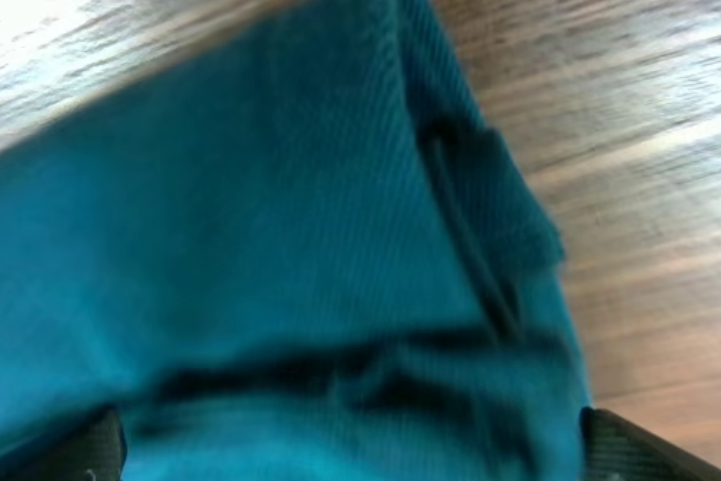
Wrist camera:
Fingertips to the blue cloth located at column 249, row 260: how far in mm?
41
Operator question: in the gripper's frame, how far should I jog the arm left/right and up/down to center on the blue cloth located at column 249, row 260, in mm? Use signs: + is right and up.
-22, 31
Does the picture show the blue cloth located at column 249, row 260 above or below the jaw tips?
above
